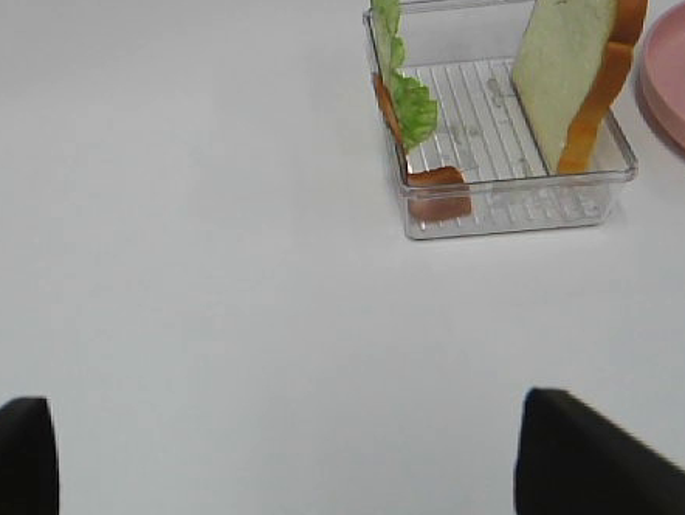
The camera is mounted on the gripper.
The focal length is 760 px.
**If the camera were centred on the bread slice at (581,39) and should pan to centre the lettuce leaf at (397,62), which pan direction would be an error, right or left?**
right

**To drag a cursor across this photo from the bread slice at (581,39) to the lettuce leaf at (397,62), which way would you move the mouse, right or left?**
left

